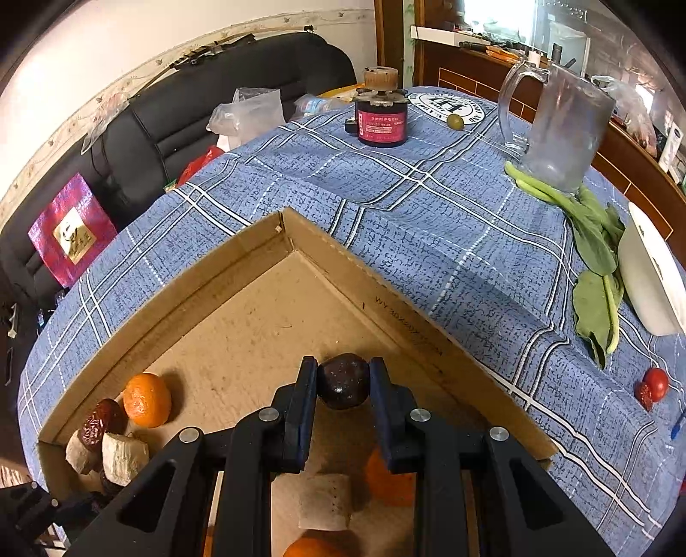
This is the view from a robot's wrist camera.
Estimate, in the real 3D scene, the distance from the round dark fruit near x=343, y=381 to pixel x=400, y=136. (Unit: cm) Digits only.
25.8
What depth does the camera see the round dark fruit near x=343, y=381 at (cm)? Digits only.
11.2
How far back from the lens is the dark jar near x=381, y=115 (cm)? Digits only.
21.9
Looking at this photo, would you say pixel x=497, y=303 is nearer to the camera than pixel x=479, y=453?
no
